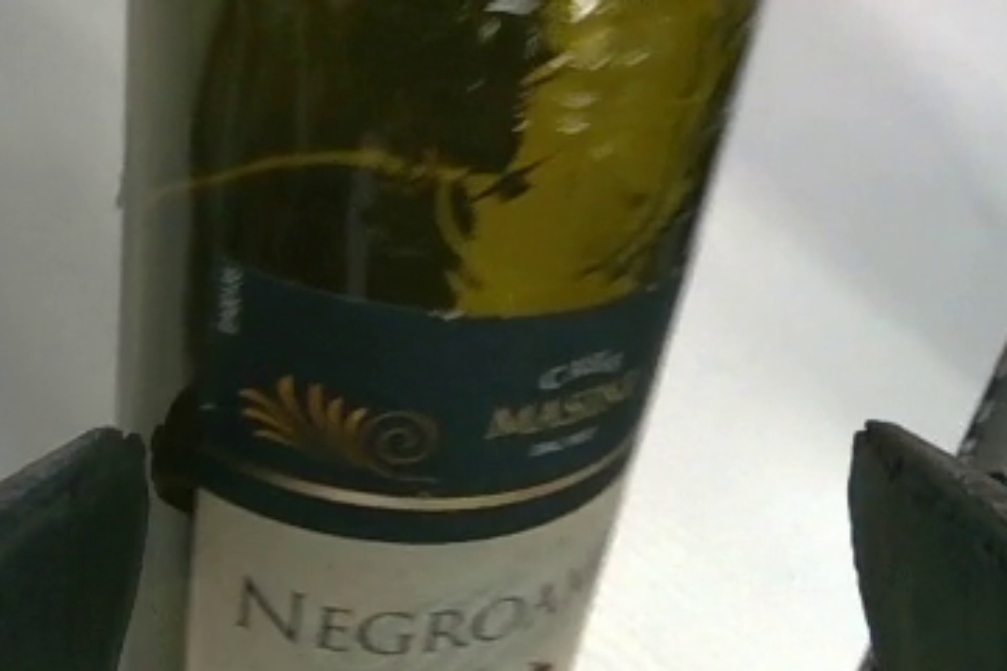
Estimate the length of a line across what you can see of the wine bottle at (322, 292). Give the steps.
True size ≈ 6.5 cm
Endpoints: (126, 284), (671, 307)
Size in the image = sqrt((671 - 126)^2 + (307 - 284)^2) = 545 px
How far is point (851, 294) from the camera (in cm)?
36.2
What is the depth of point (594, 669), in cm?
31.2
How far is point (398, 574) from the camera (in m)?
0.144
